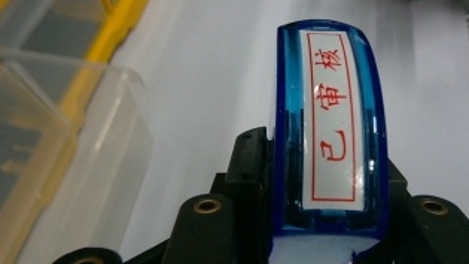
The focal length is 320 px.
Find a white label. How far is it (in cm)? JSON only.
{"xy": [332, 137], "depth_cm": 7.2}
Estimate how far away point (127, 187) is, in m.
0.211
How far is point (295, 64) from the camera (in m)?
0.080
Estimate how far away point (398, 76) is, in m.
0.316
